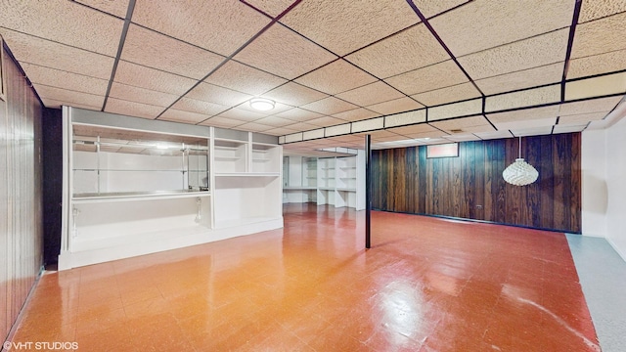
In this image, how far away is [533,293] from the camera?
2.74 m

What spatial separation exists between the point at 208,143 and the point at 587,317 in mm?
5659

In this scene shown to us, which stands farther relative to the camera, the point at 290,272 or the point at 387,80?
the point at 290,272

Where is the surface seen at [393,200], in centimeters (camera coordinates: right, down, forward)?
(277, 86, 851)

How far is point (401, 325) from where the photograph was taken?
2162mm

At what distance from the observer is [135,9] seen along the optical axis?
140 centimetres

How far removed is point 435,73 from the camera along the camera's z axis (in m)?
2.31

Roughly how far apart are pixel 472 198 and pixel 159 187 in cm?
773

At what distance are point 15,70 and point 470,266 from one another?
5451mm

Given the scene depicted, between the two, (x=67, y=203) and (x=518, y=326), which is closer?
(x=518, y=326)

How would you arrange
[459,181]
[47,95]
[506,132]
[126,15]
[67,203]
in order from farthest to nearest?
[459,181] > [506,132] > [67,203] > [47,95] > [126,15]

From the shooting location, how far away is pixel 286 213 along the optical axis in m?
8.28

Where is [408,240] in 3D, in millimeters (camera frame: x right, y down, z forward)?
(1917, 1288, 4984)

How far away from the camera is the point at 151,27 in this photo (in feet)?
5.19

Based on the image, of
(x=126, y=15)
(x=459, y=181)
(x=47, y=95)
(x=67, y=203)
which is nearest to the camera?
(x=126, y=15)

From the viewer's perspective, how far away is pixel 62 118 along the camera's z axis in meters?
3.50

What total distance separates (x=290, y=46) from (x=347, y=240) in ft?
13.1

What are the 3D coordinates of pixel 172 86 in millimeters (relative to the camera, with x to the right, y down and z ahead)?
(-1494, -952, 2639)

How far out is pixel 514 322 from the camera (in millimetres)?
2213

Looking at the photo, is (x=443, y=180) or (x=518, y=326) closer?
(x=518, y=326)

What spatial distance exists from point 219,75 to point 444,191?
7029mm

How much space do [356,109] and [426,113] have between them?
0.99 m

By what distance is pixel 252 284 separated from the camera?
299 centimetres
